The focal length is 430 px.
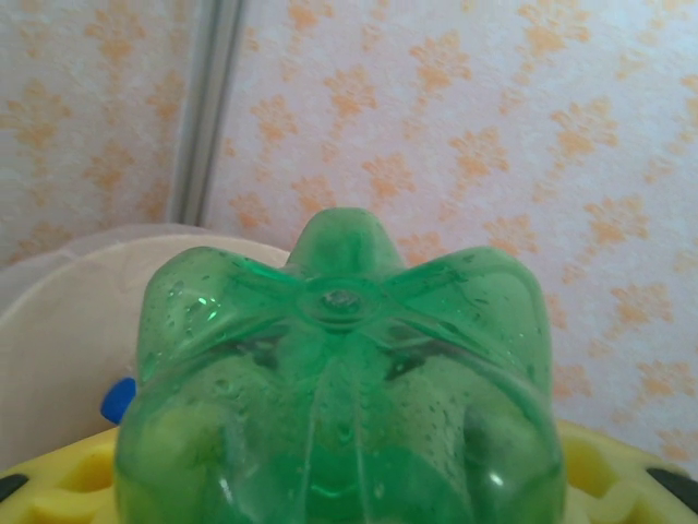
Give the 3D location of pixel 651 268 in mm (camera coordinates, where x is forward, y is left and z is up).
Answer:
(409, -297, -5)

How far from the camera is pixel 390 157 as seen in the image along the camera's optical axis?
453 mm

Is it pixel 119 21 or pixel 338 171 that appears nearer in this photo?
pixel 119 21

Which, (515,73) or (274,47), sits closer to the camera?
(515,73)

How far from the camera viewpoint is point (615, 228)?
15.97 inches

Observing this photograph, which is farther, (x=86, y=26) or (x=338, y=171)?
(x=338, y=171)

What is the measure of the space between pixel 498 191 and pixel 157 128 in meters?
0.36

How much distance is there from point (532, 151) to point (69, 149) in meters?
0.41

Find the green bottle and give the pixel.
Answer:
(338, 371)

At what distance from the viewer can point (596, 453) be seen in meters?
0.07

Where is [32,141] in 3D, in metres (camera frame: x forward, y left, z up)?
(0.325, 0.239, 0.093)

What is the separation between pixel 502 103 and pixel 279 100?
0.755ft

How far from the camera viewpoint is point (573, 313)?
0.46 meters

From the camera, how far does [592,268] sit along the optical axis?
0.43m

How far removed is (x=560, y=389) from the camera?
49.8 centimetres

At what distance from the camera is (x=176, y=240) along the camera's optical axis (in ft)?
1.10

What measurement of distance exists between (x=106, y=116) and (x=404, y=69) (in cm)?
27.7

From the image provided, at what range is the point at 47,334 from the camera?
258mm
